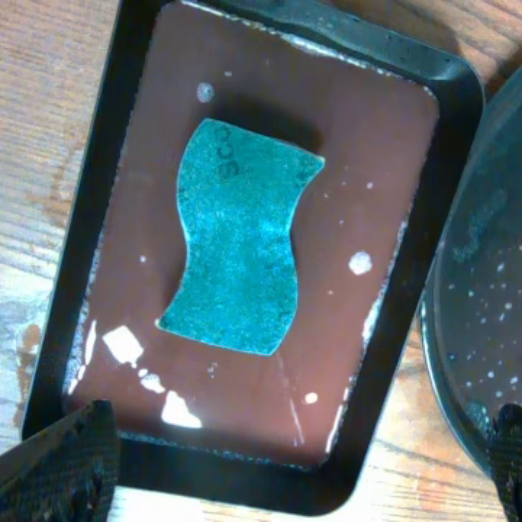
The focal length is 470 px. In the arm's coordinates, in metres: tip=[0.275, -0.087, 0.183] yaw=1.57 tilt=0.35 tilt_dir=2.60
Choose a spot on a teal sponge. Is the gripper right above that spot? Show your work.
Teal sponge: at (238, 239)
Spot straight below the gripper: (247, 276)
Offset right in the picture ~ -0.005 m
Offset up in the picture ~ 0.020 m
Picture right, in the arm's axes = (cos(yaw), sin(yaw)) = (cos(1.57), sin(1.57)) = (0.001, 1.000)
Picture up, in the arm's axes = (-sin(yaw), cos(yaw)) = (-1.000, 0.001)
Move = offset right * picture right + offset up * picture up = -0.005 * (0.001, 1.000) + 0.020 * (-1.000, 0.001) = (-0.020, -0.005) m
Goal = tip + move = (0.275, -0.087) + (-0.020, -0.005) = (0.255, -0.092) m
Length of the move = sqrt((-0.020)**2 + (-0.005)**2) = 0.021 m
Lined up (within 0.02 m)? 0.021 >= 0.02, so no
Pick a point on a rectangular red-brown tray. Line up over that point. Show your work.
Rectangular red-brown tray: at (411, 189)
Spot straight below the gripper: (247, 276)
Offset right in the picture ~ 0.101 m
Offset up in the picture ~ 0.047 m
Picture right, in the arm's axes = (cos(yaw), sin(yaw)) = (cos(1.57), sin(1.57)) = (0.001, 1.000)
Picture up, in the arm's axes = (-sin(yaw), cos(yaw)) = (-1.000, 0.001)
Move = offset right * picture right + offset up * picture up = 0.101 * (0.001, 1.000) + 0.047 * (-1.000, 0.001) = (-0.047, 0.101) m
Goal = tip + move = (0.275, -0.087) + (-0.047, 0.101) = (0.228, 0.014) m
Length of the move = sqrt((-0.047)**2 + 0.101**2) = 0.111 m
Lined up to begin with (within 0.02 m)? 0.111 >= 0.02, so no
